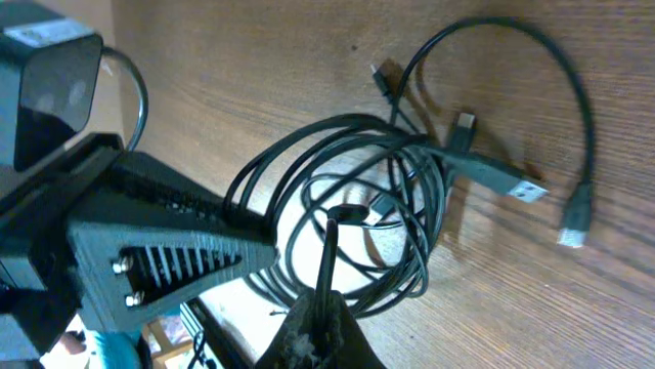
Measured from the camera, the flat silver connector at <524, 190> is 0.159 m away.
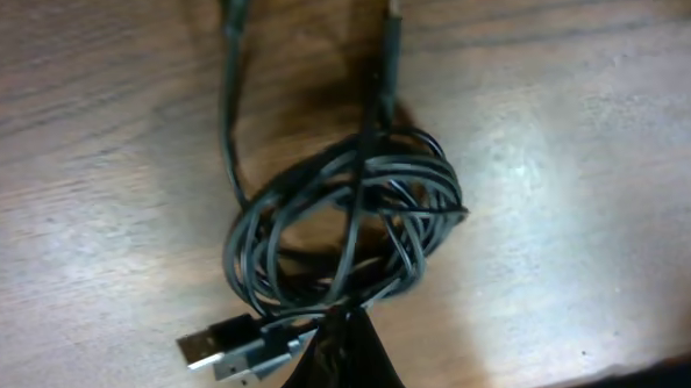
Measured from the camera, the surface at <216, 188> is 0.155 m away.
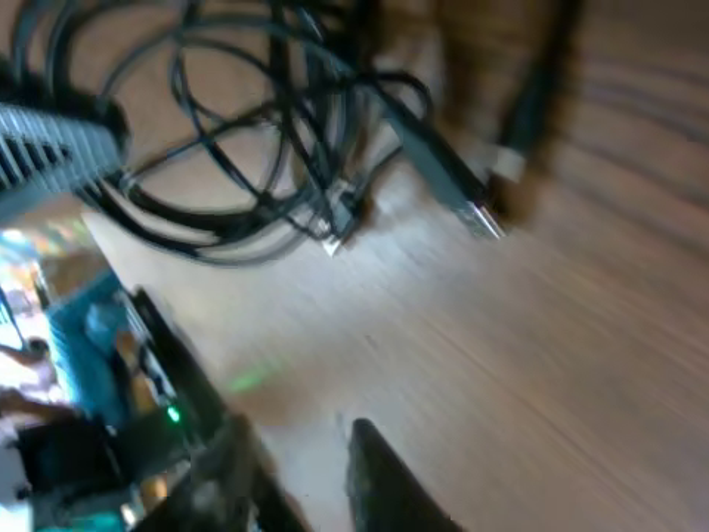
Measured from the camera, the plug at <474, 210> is 0.147 m away.
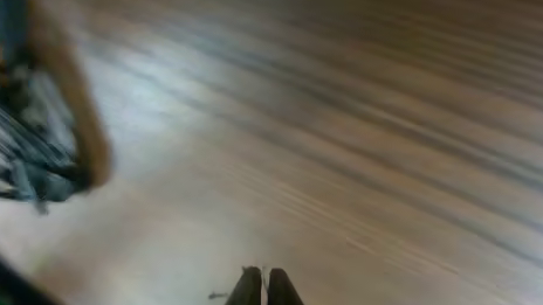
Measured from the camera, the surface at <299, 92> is 0.107 m away.
